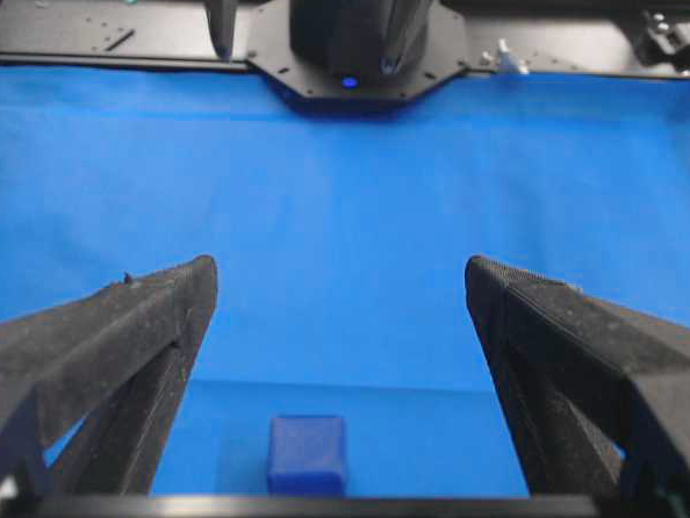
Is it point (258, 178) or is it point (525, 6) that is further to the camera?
point (525, 6)

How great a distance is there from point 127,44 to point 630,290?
50.4 centimetres

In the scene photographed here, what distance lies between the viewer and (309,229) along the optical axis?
0.544 metres

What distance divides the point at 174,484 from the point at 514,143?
38.4 centimetres

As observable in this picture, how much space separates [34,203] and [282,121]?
210mm

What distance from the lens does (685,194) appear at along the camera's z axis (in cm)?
58.6

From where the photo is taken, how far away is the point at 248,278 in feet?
1.677

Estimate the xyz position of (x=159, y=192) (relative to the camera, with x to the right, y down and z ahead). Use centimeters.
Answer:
(-14.3, -5.1, 56.5)

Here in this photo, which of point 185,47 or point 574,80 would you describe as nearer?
point 574,80

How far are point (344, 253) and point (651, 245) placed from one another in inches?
8.89

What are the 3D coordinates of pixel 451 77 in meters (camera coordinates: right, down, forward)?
(0.093, -0.159, 0.646)

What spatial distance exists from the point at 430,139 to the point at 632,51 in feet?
0.853

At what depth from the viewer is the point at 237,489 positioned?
1.336 ft

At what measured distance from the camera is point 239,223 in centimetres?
54.5

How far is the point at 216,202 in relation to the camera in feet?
1.834

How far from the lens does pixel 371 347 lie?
47.5 centimetres

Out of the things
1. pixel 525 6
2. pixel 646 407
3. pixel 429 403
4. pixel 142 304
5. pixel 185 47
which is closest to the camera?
pixel 646 407

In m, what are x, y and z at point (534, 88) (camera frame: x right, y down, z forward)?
(0.165, -0.148, 0.644)

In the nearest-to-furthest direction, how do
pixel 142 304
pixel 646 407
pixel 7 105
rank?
pixel 646 407
pixel 142 304
pixel 7 105

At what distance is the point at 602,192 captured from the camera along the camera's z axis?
22.94 inches

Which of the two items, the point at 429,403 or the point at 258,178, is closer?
the point at 429,403

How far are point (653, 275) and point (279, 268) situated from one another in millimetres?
264

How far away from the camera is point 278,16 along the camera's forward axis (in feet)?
2.272
